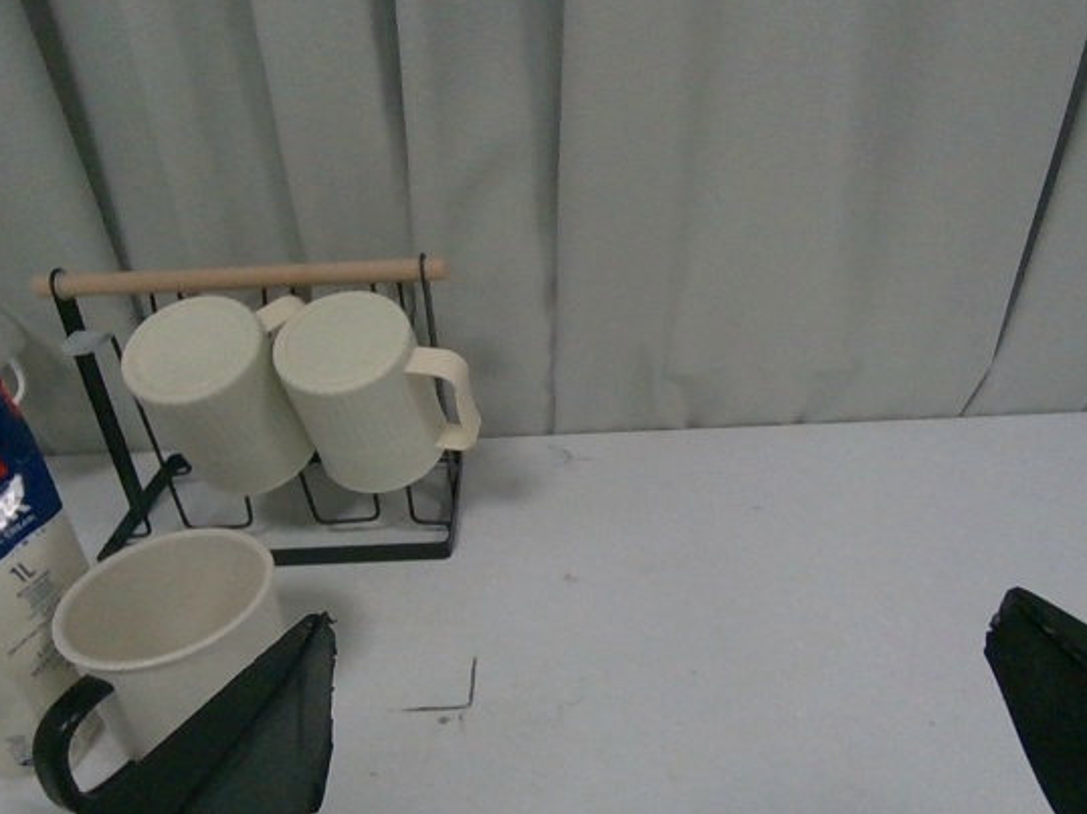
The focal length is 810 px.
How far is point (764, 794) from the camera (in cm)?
36.8
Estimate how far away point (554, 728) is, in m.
0.40
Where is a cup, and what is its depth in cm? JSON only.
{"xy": [156, 637], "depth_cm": 40.2}
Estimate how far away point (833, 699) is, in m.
0.42
